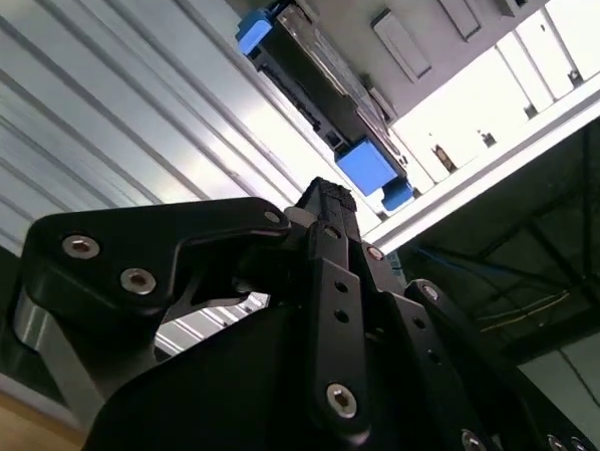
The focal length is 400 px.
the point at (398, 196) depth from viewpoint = 20.4 cm
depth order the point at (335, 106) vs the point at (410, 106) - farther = The point at (410, 106)
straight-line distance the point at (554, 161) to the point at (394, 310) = 136.0 cm
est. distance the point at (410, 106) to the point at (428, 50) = 4.6 cm
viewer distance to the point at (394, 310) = 9.9 cm
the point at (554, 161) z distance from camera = 120.6 cm
